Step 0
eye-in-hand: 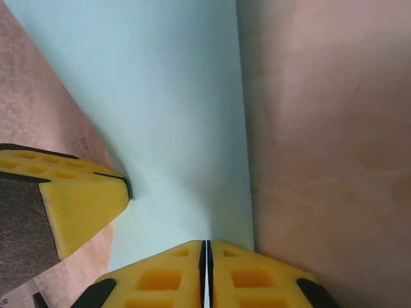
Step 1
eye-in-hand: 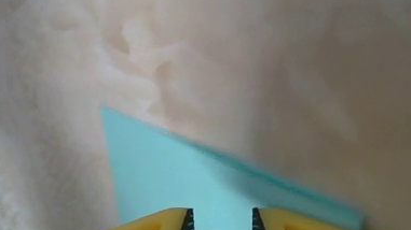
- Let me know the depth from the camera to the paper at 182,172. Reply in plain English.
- Looks like 11.9 cm.
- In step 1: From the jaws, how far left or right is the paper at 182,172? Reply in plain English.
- 1.1 cm to the left or so.
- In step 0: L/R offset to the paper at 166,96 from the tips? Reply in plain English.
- My estimate is 1.5 cm to the left.
